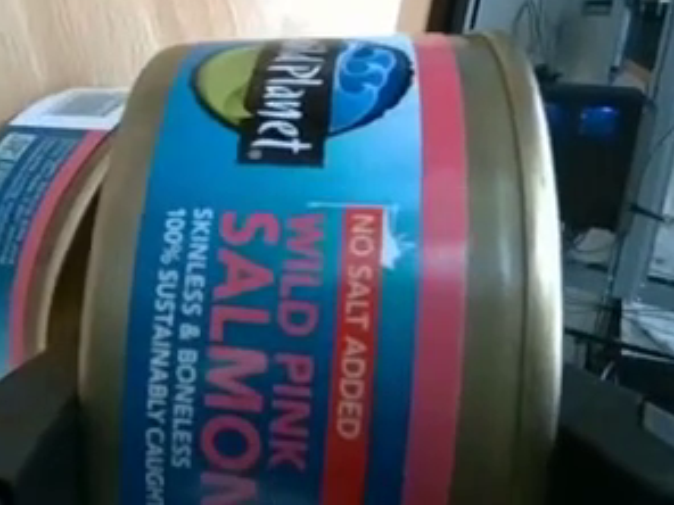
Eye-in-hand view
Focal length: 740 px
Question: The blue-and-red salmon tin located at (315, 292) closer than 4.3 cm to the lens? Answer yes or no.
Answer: no

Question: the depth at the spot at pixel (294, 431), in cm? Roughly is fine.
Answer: Depth: 8 cm.

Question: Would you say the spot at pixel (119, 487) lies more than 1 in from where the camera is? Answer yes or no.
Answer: yes

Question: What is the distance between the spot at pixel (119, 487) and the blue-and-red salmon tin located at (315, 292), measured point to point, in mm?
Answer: About 30 mm, straight-line.

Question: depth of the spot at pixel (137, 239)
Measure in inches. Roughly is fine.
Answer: About 3 in.

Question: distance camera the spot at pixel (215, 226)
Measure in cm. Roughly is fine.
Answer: I'd say 8 cm.

